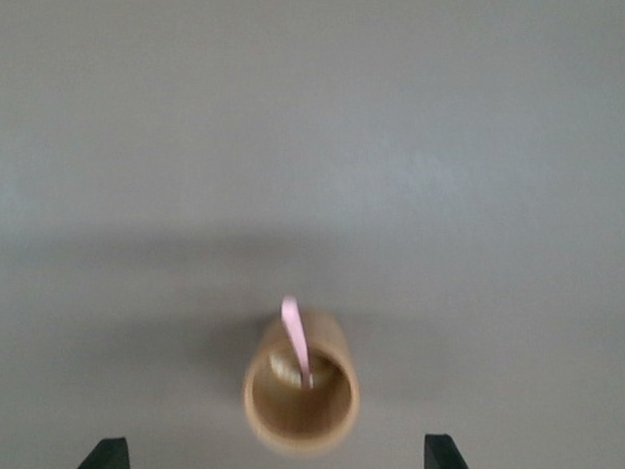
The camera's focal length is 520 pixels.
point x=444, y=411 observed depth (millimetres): 483
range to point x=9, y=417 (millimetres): 487
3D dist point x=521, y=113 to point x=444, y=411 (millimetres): 284
